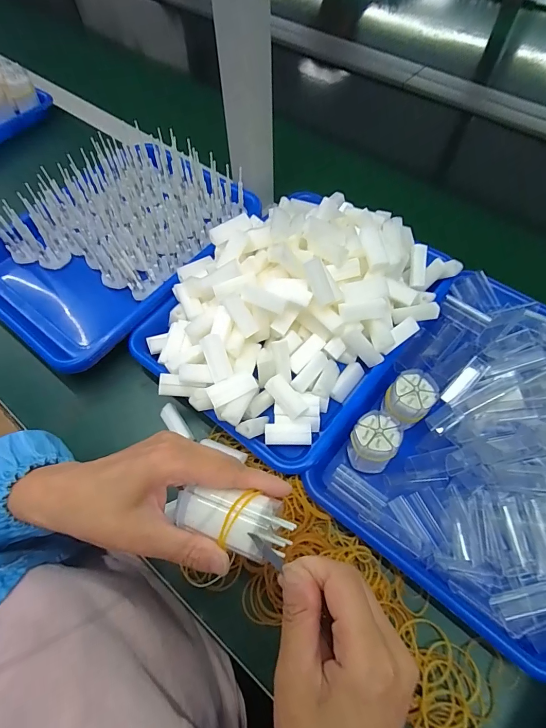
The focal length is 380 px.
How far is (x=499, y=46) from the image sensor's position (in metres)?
1.006

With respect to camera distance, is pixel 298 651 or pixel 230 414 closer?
pixel 298 651

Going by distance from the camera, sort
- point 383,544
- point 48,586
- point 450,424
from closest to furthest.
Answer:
point 48,586 < point 383,544 < point 450,424

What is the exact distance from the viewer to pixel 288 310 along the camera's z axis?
0.391 meters

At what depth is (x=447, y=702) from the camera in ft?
0.905

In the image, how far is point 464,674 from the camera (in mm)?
286

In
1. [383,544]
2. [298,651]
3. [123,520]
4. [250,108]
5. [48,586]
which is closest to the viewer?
[298,651]

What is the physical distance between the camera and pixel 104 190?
0.527m

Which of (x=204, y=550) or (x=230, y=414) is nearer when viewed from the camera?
(x=204, y=550)

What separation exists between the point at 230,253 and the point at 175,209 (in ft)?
0.596

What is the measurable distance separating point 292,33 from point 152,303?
2.511 feet

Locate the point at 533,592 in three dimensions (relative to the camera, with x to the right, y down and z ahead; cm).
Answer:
(20.2, 17.9, 28.8)

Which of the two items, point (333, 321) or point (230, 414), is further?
point (333, 321)

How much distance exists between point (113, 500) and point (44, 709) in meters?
0.107

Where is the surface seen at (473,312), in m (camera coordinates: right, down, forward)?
(0.219, -0.054, 0.420)

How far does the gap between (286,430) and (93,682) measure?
0.758 ft

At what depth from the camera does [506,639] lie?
0.277 meters

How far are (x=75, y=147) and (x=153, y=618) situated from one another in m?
0.765

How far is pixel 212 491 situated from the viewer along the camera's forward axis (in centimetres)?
23.4

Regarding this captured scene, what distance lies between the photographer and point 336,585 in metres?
0.192

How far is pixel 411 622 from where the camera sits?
0.295 m

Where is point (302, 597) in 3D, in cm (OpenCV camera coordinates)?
(1.6, 12.6, 19.6)
